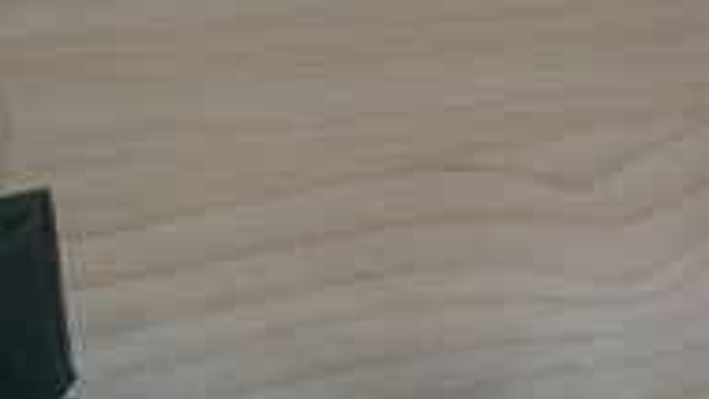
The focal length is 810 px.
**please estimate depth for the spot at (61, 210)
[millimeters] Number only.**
158

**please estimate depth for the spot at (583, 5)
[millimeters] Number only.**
226

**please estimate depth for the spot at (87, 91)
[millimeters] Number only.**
180

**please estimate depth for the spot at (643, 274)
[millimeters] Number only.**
165

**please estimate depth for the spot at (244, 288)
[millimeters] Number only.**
151

